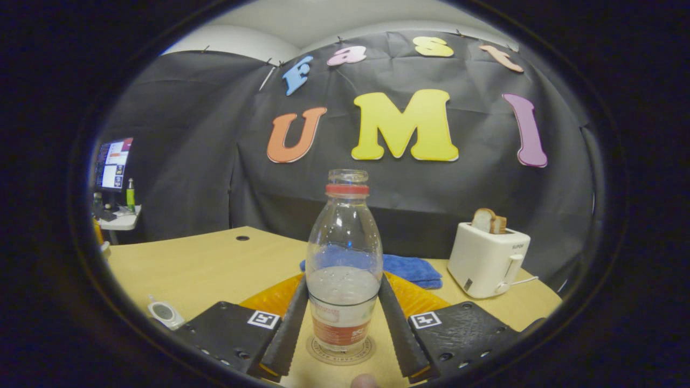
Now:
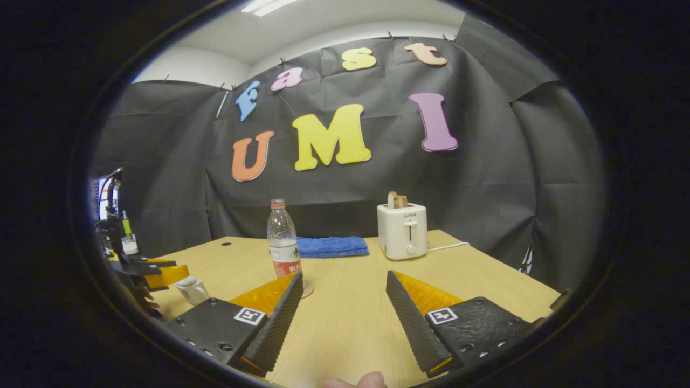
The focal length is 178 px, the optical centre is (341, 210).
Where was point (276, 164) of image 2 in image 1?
[326, 147]
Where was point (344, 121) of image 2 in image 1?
[425, 107]
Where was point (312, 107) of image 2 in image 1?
[381, 86]
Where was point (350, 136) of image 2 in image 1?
[433, 126]
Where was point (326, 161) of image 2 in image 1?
[397, 153]
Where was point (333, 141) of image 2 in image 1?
[410, 129]
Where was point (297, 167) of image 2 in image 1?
[355, 154]
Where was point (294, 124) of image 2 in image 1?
[357, 101]
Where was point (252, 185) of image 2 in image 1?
[290, 169]
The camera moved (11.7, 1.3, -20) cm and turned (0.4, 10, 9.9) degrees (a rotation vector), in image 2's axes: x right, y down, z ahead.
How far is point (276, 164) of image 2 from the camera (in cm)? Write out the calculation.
Match in image 1: (326, 147)
Lens distortion: too large to triangulate
Estimated depth ≈ 85.0 cm
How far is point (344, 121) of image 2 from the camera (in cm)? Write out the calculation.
Match in image 1: (425, 107)
Lens distortion: too large to triangulate
Estimated depth ≈ 73.0 cm
